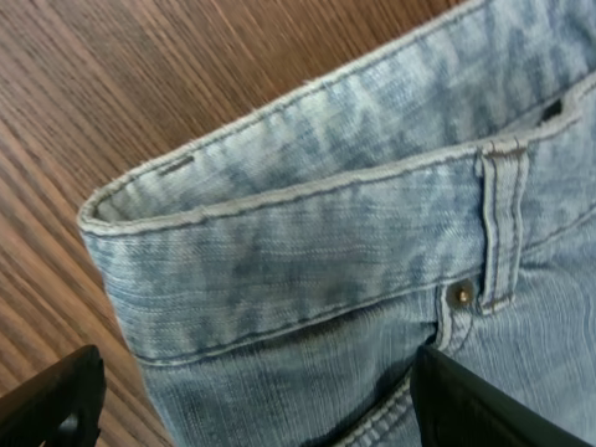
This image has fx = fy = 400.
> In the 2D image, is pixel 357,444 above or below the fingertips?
Below
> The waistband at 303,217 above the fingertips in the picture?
Yes
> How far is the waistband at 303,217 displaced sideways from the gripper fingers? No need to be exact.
Right by 0.01 metres
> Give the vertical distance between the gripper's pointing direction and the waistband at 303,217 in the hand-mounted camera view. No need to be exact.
Up by 0.03 metres
